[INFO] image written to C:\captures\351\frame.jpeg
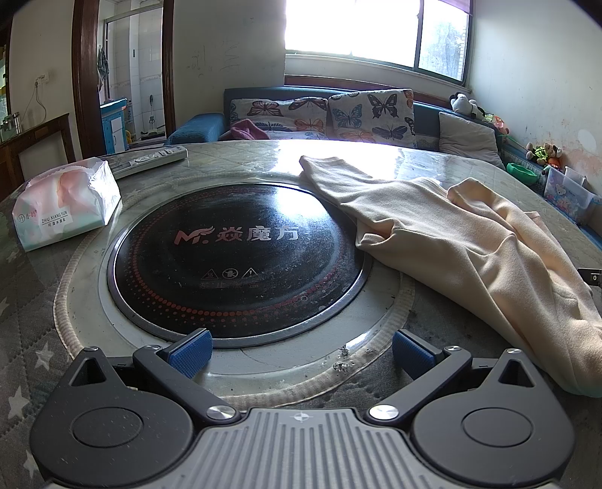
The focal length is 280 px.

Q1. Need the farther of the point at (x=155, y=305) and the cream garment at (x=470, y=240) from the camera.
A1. cream garment at (x=470, y=240)

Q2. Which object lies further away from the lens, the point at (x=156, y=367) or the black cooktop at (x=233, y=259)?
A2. black cooktop at (x=233, y=259)

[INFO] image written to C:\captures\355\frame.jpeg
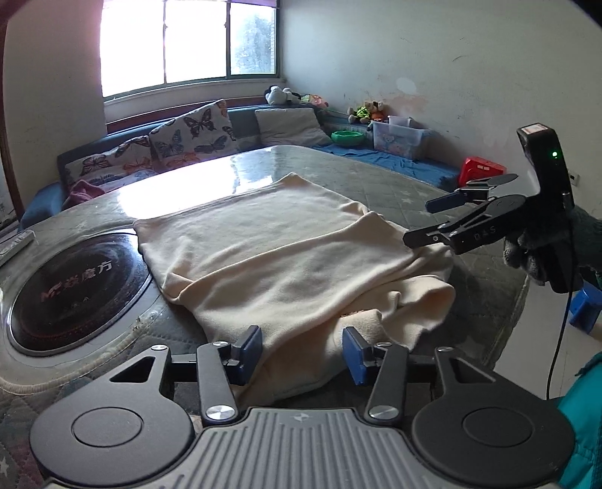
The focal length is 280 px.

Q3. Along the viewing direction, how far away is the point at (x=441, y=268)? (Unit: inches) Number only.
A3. 9.9

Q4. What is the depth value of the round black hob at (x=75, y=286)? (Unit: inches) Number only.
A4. 9.7

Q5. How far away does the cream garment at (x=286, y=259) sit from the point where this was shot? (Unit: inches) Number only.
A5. 9.9

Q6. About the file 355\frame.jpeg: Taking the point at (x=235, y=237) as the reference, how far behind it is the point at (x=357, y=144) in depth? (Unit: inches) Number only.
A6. 69.1

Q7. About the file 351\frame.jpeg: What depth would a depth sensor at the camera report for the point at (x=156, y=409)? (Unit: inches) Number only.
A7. 2.2

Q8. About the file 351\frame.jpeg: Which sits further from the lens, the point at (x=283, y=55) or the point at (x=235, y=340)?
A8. point at (x=283, y=55)

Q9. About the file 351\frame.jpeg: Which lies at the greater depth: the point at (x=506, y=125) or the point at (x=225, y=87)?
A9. point at (x=506, y=125)

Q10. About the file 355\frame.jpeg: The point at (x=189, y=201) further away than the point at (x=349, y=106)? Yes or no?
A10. no

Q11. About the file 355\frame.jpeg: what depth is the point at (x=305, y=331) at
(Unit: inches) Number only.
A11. 6.9

